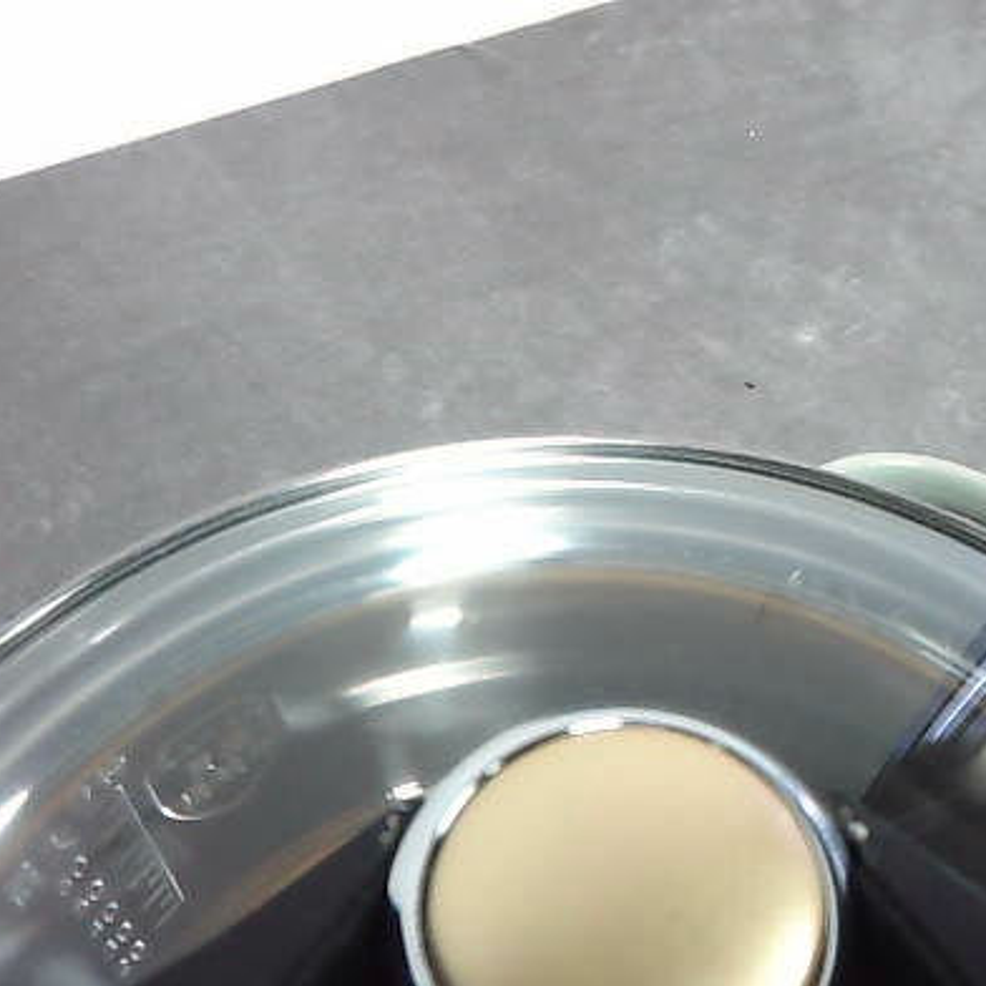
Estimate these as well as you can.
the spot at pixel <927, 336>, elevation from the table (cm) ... 0.0
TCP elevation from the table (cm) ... 17.7
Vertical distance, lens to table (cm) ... 29.9
